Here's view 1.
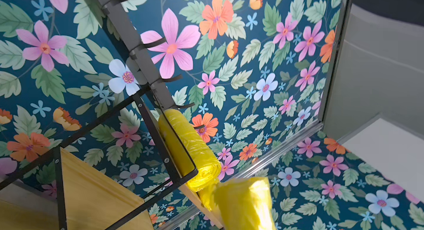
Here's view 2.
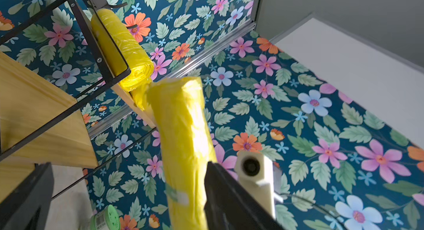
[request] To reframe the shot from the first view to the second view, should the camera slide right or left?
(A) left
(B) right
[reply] (B)
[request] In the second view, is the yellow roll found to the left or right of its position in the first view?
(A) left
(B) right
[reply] (A)
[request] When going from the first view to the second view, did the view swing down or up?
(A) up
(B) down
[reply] (B)
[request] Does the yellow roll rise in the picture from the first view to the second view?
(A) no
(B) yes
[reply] (B)
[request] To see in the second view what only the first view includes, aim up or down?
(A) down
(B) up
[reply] (B)
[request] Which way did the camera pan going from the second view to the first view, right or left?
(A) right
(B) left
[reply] (B)
